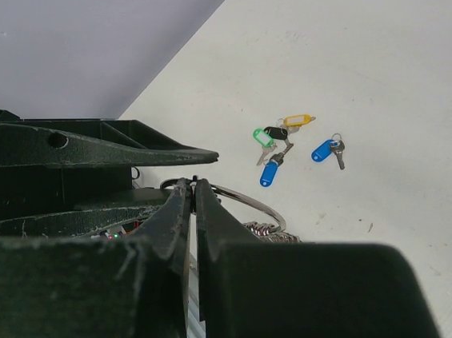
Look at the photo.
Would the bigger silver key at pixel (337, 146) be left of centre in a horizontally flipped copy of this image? Yes.
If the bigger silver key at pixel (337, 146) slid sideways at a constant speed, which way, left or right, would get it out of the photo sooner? Right.
